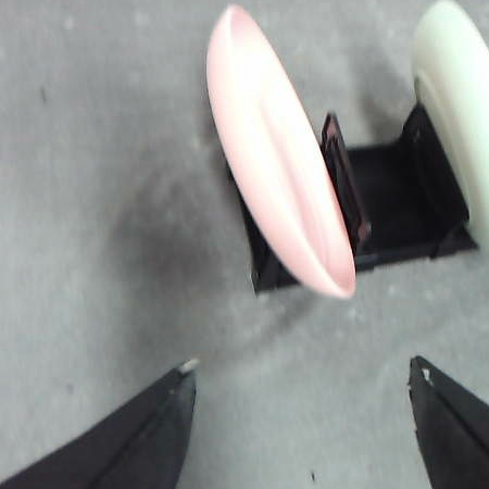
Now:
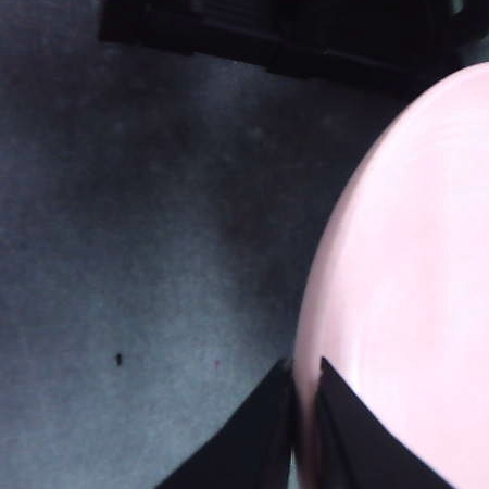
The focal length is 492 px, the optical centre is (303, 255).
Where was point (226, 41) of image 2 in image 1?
hidden
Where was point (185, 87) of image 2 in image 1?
[305, 302]
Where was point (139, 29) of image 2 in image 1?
[275, 283]
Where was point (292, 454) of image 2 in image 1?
on the gripper
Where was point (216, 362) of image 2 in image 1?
[369, 465]
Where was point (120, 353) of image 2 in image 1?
[312, 471]
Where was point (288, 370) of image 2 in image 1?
on the gripper
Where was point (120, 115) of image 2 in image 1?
[276, 331]
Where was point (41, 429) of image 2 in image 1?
out of view
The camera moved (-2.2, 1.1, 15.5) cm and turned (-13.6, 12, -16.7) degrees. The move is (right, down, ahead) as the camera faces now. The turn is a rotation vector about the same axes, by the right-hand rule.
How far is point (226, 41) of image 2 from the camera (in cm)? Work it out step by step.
Same point in image 1: hidden, so can't triangulate
Estimated depth: about 23.3 cm
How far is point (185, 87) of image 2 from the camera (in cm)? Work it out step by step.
Same point in image 1: (305, 302)
Lens distortion: small
Corrected for the turn = (305, 302) rotated by (13.6, -12, 16.7) degrees = (204, 169)
Parallax in y = 169 - 87 = 82 px
Pixels from centre = 169 - 255 = -86 px
Depth = (focal length * move down - pixels from centre * move ahead) / parallax = (492 * 1.1 - (-86) * 15.5) / 82 = (541.2 - (-1333)) / 82 = 1874.2 / 82 = 22.9 cm
